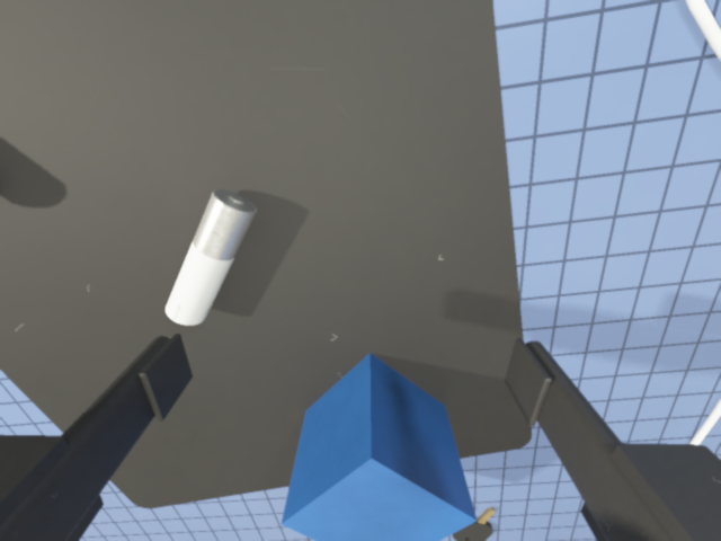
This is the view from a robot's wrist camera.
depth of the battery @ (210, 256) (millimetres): 130
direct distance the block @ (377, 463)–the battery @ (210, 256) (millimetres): 107
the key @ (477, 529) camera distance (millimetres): 237
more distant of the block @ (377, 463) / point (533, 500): point (533, 500)
